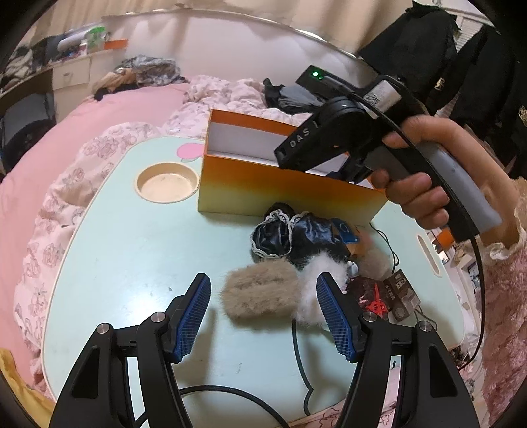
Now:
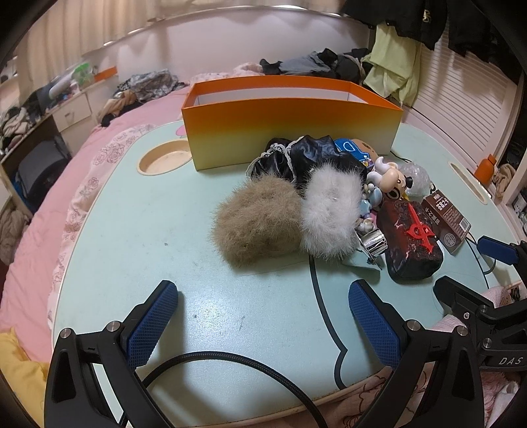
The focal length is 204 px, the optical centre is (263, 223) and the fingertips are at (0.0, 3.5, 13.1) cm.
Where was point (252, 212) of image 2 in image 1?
[265, 292]
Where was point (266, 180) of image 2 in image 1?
[278, 264]
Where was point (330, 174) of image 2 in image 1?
[325, 262]
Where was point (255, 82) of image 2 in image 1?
[269, 126]
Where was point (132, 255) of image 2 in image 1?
[133, 294]
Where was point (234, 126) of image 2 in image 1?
[249, 184]
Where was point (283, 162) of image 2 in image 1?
[285, 234]
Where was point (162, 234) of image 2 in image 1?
[164, 278]
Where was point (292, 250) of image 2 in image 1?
[284, 315]
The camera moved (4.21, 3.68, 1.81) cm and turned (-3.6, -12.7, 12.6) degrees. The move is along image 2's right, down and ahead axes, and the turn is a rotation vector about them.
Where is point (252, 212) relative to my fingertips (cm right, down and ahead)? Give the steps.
Same point in image 1: (265, 292)
Lens distortion: small
With the camera's turn undone = (265, 292) rotated by (3.6, 12.7, -12.6) degrees = (324, 273)
Shift in x = 324 − 252 = 72 px
Pixels from centre = 324 − 263 = 61 px
Depth = (focal length × move right − pixels from centre × move ahead) / shift = (204 × 4.21 − 61 × 1.81) / 72 = (858.84 − 110.41) / 72 = 748.43 / 72 = 10.4 cm
Right of the camera = (x − centre x) × depth / focal length = (252 − 263) × 10.4 / 204 = -0.6 cm
Down from the camera = (y − centre y) × depth / focal length = (212 − 223) × 10.4 / 204 = -0.6 cm
From the fingertips = (right, down, depth) − fingertips = (-0.6, -0.6, 10.4) − (0.0, 3.5, 13.1) = (-0.6, -4.1, -2.7) cm
Between the fingers? no
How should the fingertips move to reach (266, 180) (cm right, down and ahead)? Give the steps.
Same point in image 1: (278, 264)
Lens distortion: small
With the camera's turn undone = (278, 264) rotated by (3.6, 12.7, -12.6) degrees = (332, 243)
Shift in x = 332 − 266 = 66 px
Pixels from centre = 332 − 263 = 69 px
Depth = (focal length × move right − pixels from centre × move ahead) / shift = (204 × 4.21 − 69 × 1.81) / 66 = (858.84 − 124.89) / 66 = 733.95 / 66 = 11.1 cm
Right of the camera = (x − centre x) × depth / focal length = (266 − 263) × 11.1 / 204 = 0.2 cm
Down from the camera = (y − centre y) × depth / focal length = (180 − 223) × 11.1 / 204 = -2.3 cm
From the fingertips = (right, down, depth) − fingertips = (0.2, -2.3, 11.1) − (0.0, 3.5, 13.1) = (0.2, -5.8, -2.0) cm
Between the fingers? no
